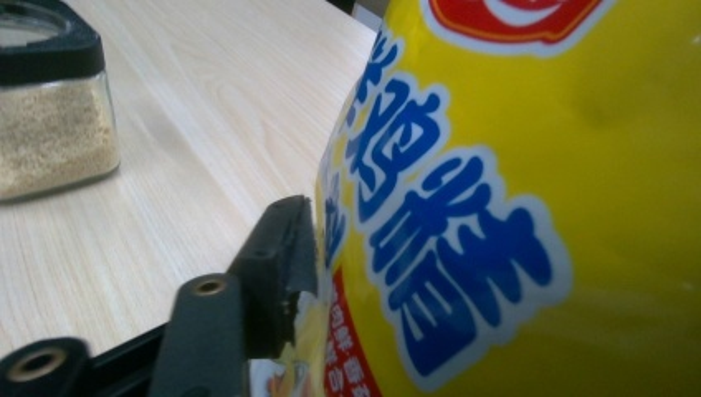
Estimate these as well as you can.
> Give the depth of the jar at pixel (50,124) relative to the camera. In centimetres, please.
18.5 centimetres
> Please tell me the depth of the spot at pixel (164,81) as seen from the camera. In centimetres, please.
32.0 centimetres
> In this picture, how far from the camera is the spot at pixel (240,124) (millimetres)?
304 millimetres
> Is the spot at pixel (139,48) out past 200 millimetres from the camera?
Yes
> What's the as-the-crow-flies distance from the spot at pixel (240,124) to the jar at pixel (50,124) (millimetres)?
137 millimetres
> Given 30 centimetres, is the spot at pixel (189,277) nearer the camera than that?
Yes
